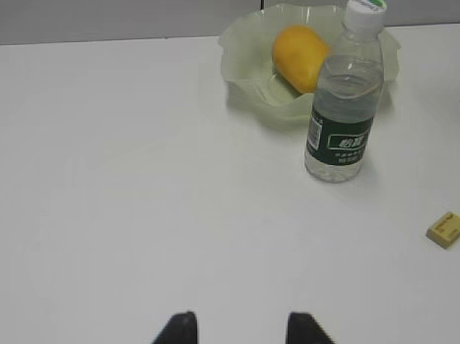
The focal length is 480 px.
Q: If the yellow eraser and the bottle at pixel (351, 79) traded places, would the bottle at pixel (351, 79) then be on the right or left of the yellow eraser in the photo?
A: right
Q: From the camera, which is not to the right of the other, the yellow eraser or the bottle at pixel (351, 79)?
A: the bottle
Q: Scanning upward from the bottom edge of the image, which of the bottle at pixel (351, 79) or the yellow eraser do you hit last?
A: the bottle
